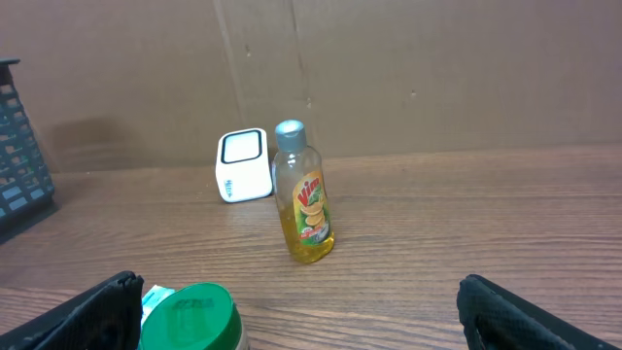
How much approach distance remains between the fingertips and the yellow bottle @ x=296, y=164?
Something like 9.1 inches.
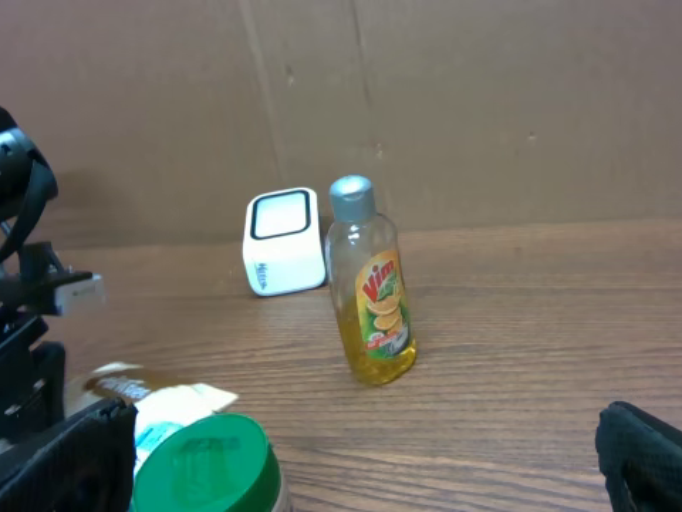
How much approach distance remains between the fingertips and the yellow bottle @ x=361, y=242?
Something like 9.1 inches.
